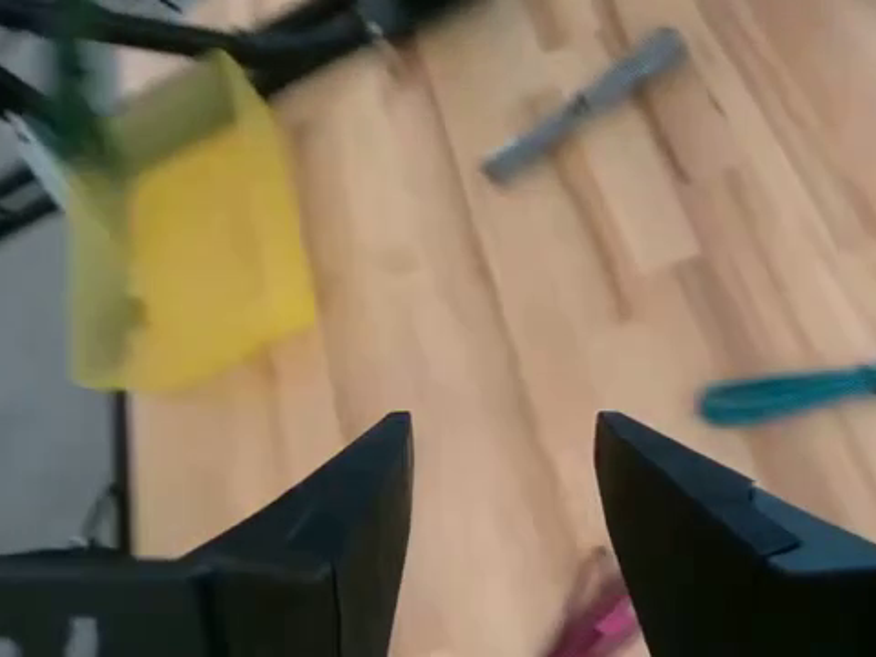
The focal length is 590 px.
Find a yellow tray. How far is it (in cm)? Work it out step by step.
Pixel: (190, 271)
Opposite edges: (72, 243), (296, 201)
Size in pixels = sqrt((296 - 72)^2 + (243 - 201)^2) = 228 px
Actual size: about 20.1 cm
Depth = focal length * actual size / size in pixels = 590 * 20.1 / 228 = 52.0 cm
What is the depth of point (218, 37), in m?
0.503
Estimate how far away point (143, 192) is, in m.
0.585
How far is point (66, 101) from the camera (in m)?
0.529
